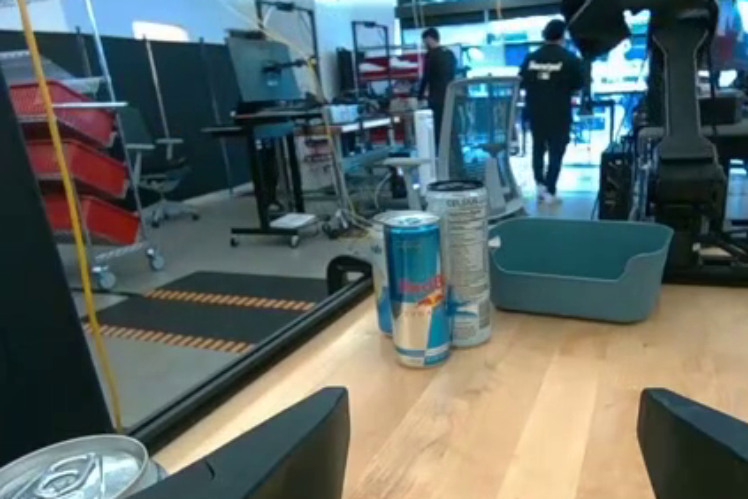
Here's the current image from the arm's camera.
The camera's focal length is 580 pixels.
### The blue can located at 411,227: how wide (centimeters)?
5.3

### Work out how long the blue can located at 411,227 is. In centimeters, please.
14.9

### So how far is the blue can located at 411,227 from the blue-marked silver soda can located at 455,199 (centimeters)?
5.7

